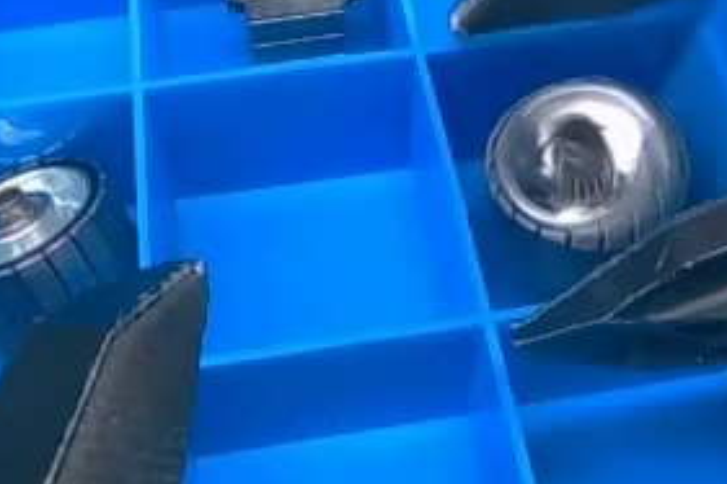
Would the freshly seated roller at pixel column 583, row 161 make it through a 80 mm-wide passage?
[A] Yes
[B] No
A
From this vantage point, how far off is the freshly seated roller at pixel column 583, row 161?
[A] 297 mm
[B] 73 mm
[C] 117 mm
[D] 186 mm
D
